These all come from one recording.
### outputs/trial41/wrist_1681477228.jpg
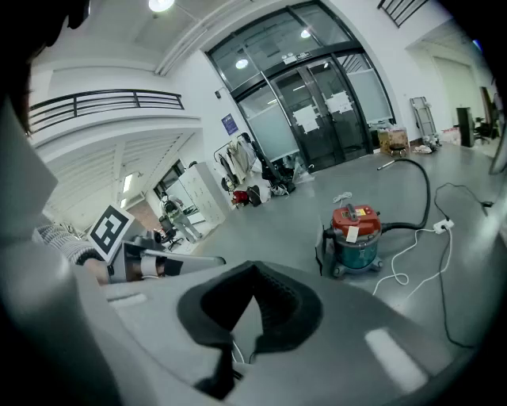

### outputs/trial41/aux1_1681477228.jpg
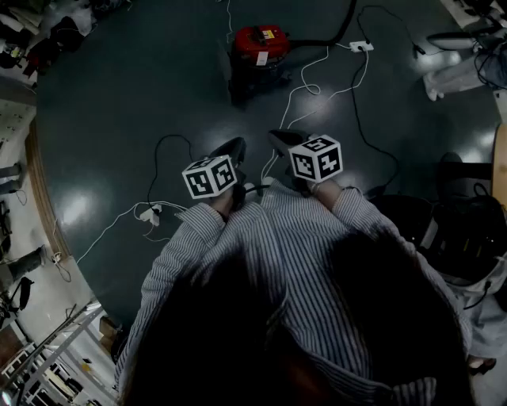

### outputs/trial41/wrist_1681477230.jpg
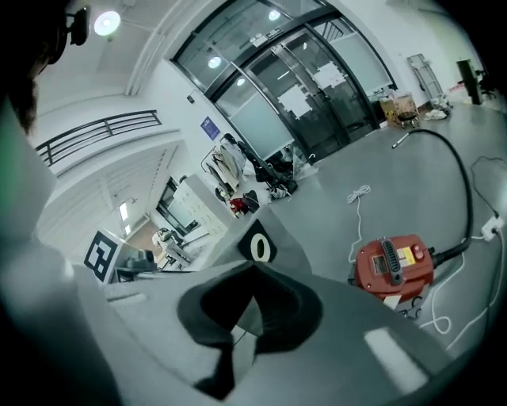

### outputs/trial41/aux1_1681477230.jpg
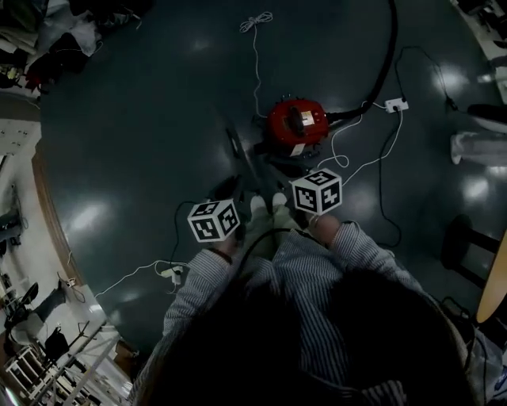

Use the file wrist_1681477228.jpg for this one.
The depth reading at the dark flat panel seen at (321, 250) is 2.0 ft.
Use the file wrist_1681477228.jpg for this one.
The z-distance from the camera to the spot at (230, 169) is 8.9 ft.
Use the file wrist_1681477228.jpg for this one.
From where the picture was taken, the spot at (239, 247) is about 5.2 ft away.
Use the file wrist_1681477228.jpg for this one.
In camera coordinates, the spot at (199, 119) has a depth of 8.9 ft.
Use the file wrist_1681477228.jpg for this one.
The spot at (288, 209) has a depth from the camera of 6.1 ft.
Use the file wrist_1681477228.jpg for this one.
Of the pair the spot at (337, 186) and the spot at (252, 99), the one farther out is the spot at (252, 99).
